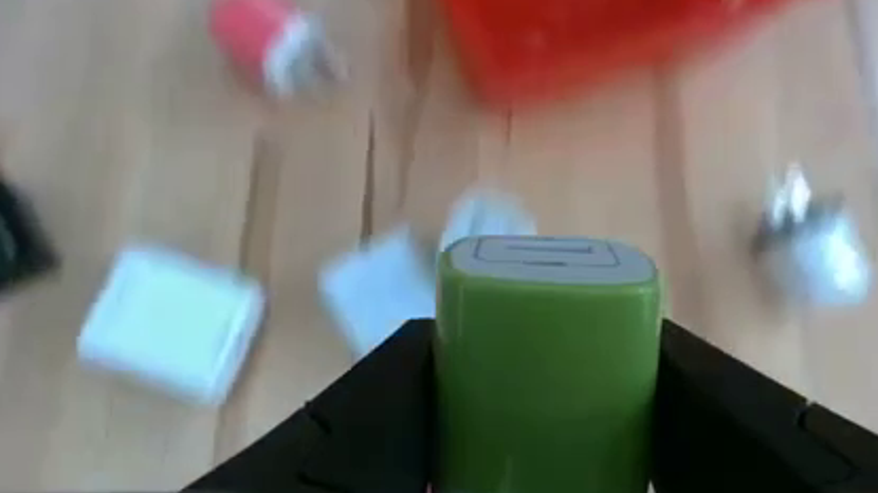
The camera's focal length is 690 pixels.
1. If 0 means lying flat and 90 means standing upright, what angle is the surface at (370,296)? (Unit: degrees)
9
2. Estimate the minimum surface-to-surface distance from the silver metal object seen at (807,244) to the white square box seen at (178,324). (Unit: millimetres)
189
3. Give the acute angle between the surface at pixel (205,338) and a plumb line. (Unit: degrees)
88
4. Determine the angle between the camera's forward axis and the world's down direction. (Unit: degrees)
15
